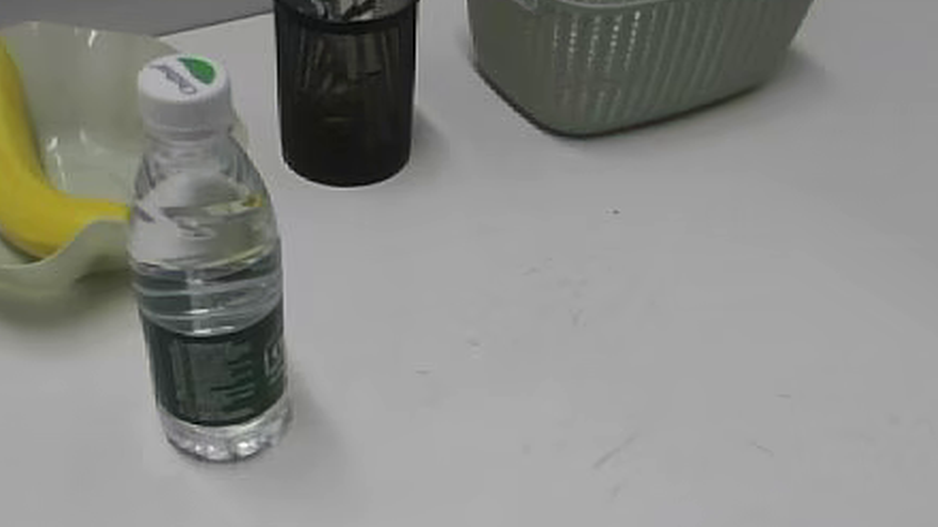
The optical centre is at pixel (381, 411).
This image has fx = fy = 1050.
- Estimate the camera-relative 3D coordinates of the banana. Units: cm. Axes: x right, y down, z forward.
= (-17.0, -9.4, 51.9)
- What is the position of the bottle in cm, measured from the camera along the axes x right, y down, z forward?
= (-6.2, -6.2, 36.5)
